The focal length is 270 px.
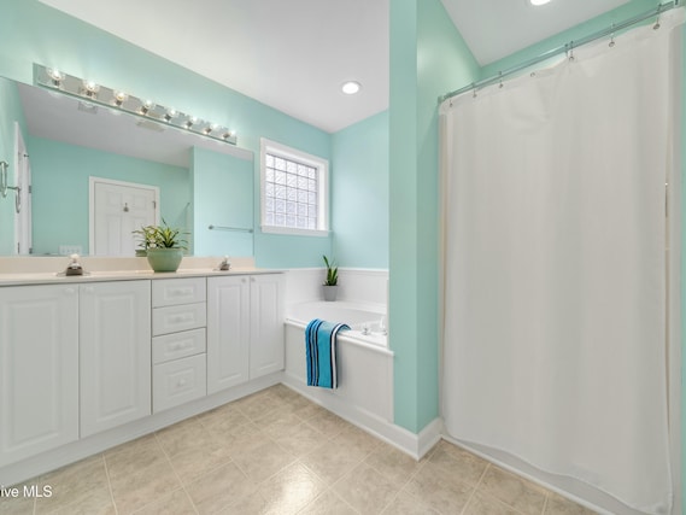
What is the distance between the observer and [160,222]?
1.98 metres

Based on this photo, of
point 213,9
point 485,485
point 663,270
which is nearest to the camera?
point 663,270

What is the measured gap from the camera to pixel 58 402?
125cm

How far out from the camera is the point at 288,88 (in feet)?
8.06

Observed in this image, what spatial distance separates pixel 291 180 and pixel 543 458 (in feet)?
9.59

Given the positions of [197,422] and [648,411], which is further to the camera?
[197,422]

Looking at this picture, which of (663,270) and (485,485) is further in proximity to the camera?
(485,485)

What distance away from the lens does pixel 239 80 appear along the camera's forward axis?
231cm

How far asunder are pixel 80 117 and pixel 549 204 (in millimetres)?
2759

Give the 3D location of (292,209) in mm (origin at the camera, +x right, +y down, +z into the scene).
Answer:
(-594, -555, 3108)

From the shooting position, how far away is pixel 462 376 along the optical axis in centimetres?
155

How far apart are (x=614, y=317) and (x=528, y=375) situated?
1.40 feet

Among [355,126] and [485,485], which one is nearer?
[485,485]

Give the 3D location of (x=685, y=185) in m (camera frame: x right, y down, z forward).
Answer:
(1.19, -0.25, 1.03)

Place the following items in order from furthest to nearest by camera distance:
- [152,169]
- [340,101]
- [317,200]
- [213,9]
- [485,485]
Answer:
[317,200], [340,101], [152,169], [213,9], [485,485]

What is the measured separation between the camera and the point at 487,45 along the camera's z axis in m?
1.94

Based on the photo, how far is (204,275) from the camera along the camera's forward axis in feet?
5.93

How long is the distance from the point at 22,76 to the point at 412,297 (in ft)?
8.53

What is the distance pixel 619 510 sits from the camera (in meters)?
1.18

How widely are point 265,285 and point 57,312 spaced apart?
3.92 ft

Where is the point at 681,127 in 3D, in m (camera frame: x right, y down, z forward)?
(1.19, -0.46, 1.04)

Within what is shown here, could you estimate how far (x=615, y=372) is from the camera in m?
1.16

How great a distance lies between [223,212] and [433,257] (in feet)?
5.91
